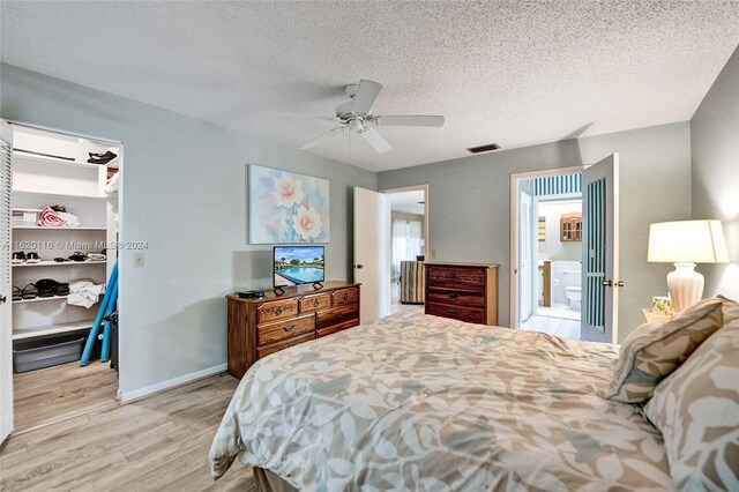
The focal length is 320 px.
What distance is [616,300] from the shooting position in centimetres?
291

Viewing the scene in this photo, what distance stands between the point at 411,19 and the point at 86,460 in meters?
3.10

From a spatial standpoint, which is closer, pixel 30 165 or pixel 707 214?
pixel 707 214

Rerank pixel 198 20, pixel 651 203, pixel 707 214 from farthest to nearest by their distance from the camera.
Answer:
1. pixel 651 203
2. pixel 707 214
3. pixel 198 20

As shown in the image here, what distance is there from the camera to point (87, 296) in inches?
141

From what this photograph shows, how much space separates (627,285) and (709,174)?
1238mm

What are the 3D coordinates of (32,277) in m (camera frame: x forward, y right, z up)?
(3.50, -3.65, -0.34)

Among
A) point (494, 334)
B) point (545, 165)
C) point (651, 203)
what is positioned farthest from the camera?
point (545, 165)

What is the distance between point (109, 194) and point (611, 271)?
5.29 metres

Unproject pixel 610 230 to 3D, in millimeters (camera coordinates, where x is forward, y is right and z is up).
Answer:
(2959, 2207, 143)

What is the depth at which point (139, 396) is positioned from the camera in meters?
2.65

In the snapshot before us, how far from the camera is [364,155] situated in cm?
425

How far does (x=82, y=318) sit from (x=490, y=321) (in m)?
4.82

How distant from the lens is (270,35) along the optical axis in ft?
5.91

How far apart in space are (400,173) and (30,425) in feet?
15.1

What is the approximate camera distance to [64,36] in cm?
183

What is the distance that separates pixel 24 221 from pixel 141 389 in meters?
2.35

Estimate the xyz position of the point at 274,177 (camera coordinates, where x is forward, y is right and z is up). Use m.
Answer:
(3.66, -1.08, 0.78)

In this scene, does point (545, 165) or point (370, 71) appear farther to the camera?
point (545, 165)

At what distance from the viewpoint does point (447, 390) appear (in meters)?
1.28

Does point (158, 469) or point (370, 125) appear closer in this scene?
point (158, 469)

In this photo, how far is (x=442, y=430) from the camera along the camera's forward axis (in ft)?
3.43

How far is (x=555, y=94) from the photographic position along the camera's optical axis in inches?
98.4
